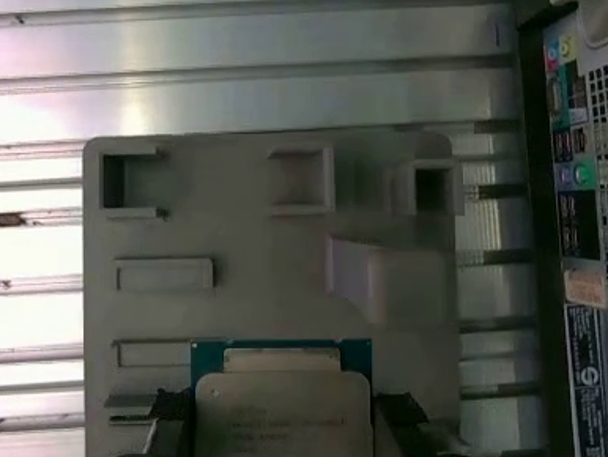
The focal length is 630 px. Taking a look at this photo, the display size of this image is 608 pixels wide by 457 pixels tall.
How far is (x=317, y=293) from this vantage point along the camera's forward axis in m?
0.370

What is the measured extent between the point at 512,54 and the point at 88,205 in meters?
0.271

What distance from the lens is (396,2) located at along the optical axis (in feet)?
1.245

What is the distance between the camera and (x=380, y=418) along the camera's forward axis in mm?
143

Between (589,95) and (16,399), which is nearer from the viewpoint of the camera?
(589,95)

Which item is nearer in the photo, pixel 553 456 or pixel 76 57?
pixel 76 57

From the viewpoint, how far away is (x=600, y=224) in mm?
335

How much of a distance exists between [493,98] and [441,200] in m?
0.081

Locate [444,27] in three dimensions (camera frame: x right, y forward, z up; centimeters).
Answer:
(8.6, 38.0, 12.3)

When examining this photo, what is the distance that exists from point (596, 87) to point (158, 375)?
0.279 metres

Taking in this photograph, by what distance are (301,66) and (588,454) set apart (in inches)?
10.96

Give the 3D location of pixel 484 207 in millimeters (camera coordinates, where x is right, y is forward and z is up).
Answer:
(108, 387, 13)

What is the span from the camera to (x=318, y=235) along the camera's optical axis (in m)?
0.369

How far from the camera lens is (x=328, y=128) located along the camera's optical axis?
0.375 meters

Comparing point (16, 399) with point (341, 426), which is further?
point (16, 399)

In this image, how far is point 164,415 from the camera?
13.8cm

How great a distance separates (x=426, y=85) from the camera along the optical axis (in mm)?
380

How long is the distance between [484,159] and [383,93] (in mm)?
73

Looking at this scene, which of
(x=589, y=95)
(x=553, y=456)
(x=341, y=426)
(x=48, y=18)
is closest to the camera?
(x=341, y=426)

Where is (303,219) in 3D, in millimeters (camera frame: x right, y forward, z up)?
(-1, 367, 5)

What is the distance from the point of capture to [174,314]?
1.177 ft

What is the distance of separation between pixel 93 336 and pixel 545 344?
260 mm

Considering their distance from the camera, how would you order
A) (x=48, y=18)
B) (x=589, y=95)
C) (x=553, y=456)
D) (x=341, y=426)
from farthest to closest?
(x=553, y=456)
(x=48, y=18)
(x=589, y=95)
(x=341, y=426)
